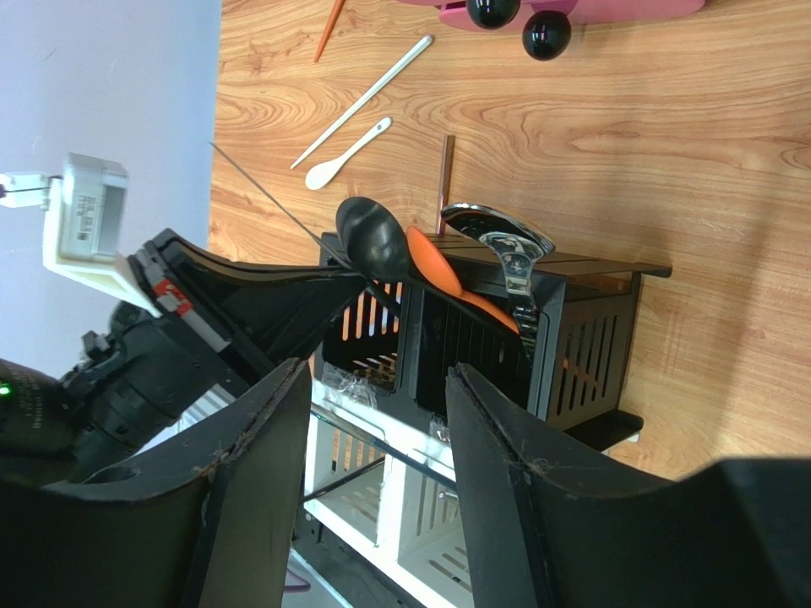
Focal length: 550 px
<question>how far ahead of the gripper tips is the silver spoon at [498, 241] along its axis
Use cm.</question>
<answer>7 centimetres</answer>
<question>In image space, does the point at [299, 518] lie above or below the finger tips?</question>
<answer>below</answer>
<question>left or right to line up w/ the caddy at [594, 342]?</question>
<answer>right</answer>
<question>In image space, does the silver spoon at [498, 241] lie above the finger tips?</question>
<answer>yes</answer>
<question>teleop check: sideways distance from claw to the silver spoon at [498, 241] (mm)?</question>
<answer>right by 48 millimetres</answer>
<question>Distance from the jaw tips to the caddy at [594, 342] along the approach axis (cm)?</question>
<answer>10 centimetres</answer>
